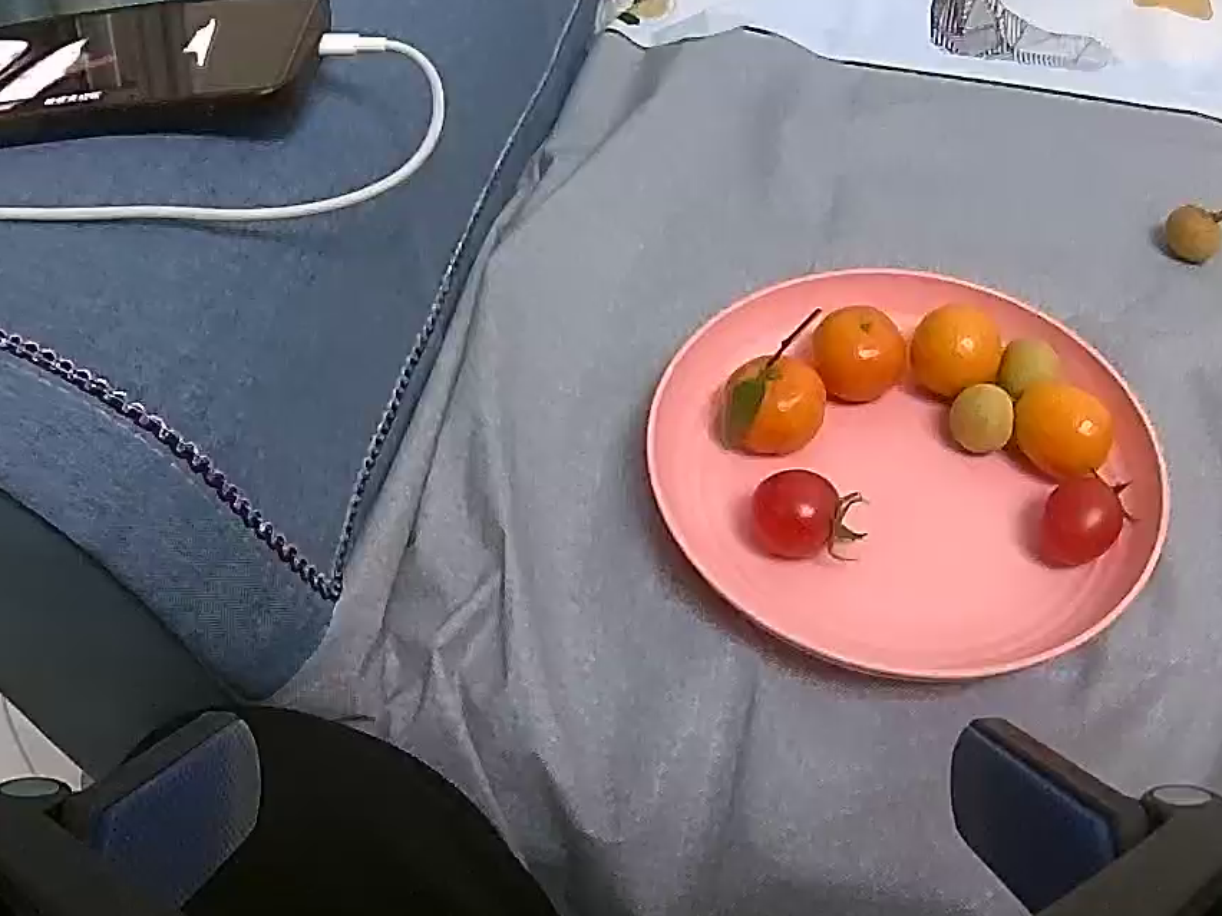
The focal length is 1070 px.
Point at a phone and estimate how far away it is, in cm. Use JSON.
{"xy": [149, 62], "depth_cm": 32.7}
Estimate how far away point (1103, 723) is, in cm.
32.8
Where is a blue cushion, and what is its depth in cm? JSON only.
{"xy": [190, 399], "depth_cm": 28.2}
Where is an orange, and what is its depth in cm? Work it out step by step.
Position in the image: (858, 347)
Edges: (839, 308), (880, 395)
Span in pixels = sqrt((880 - 839)**2 + (395 - 308)**2) = 96 px
Physical span ~ 3.8 cm
Distance = focal length * physical span / span in pixels = 1070 * 3.8 / 96 = 42.4 cm
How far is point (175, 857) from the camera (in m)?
0.111
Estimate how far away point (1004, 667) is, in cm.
32.6
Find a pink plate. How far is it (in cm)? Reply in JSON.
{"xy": [945, 594], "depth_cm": 36.6}
